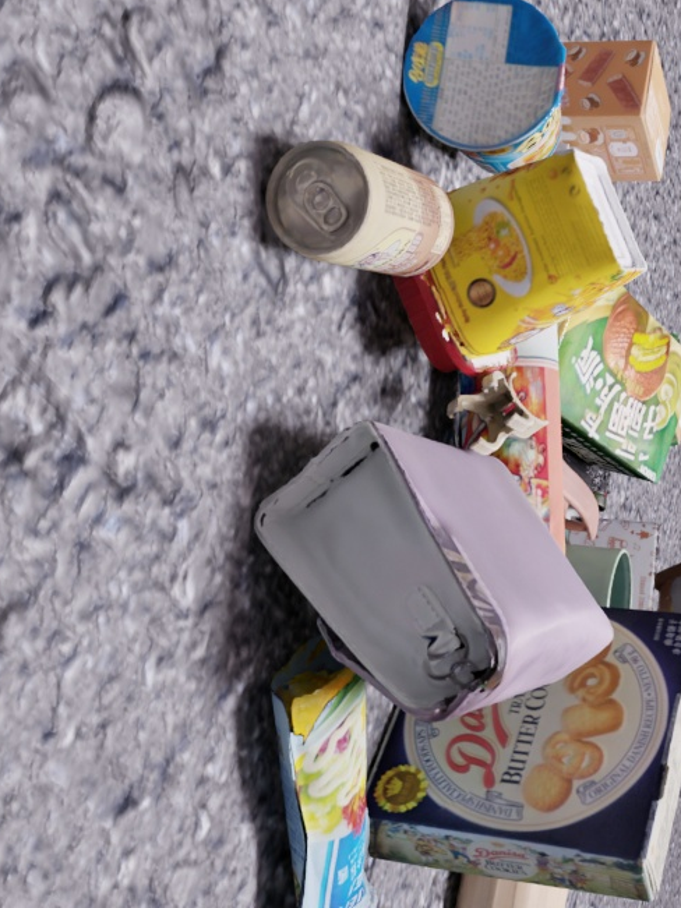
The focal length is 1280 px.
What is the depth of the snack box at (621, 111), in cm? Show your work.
Endpoints: (616, 40), (617, 182)
Real size ≈ 11.7 cm
Size in the image = √((617 − 616)² + (182 − 40)²) = 142 px
Depth = focal length × real size / size in the image = 1280 × 11.7 / 142 = 105.5 cm
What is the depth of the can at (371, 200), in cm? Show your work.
Endpoints: (266, 186), (453, 234)
Real size ≈ 9.9 cm
Size in the image = √((453 − 266)² + (234 − 186)²) = 193 px
Depth = focal length × real size / size in the image = 1280 × 9.9 / 193 = 65.7 cm
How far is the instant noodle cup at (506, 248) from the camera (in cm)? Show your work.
Endpoints: (406, 309), (626, 215)
Real size ≈ 14.1 cm
Size in the image = √((626 − 406)² + (309 − 215)²) = 239 px
Depth = focal length × real size / size in the image = 1280 × 14.1 / 239 = 75.5 cm
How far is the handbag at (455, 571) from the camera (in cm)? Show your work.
Endpoints: (340, 433), (512, 698)
Real size ≈ 17.0 cm
Size in the image = √((512 − 340)² + (698 − 433)²) = 316 px
Depth = focal length × real size / size in the image = 1280 × 17.0 / 316 = 68.9 cm
